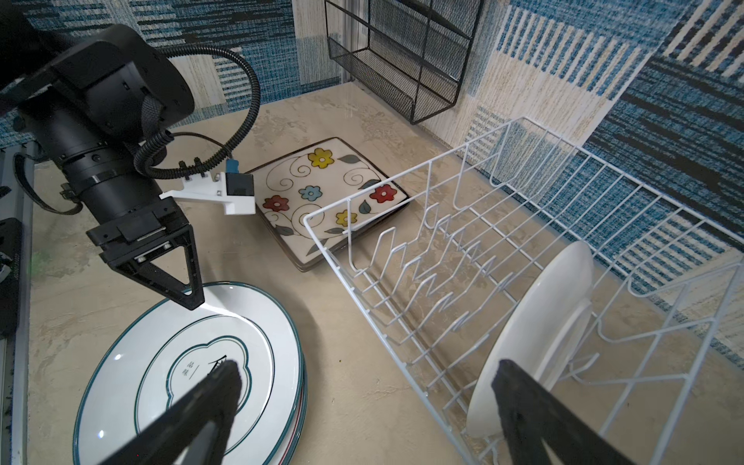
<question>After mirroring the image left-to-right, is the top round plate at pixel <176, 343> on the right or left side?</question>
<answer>Right</answer>
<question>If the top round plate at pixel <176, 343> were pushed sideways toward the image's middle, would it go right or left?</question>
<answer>Right</answer>
